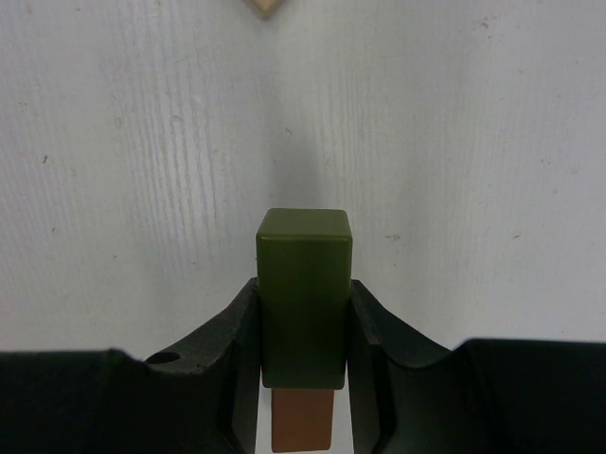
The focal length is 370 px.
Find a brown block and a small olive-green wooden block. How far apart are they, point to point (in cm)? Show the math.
Brown block: pixel (301, 411), depth: about 14.2 cm
Small olive-green wooden block: pixel (304, 245), depth: about 11.4 cm
Offset across the image: about 6.5 cm
Depth offset = 14.2 - 11.4 = 2.8 cm
Total distance = sqrt(offset across the image^2 + depth offset^2) = sqrt(6.5^2 + 2.8^2) = 7.1 cm
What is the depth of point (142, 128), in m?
0.156
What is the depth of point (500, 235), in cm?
18.6
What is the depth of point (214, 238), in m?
0.174
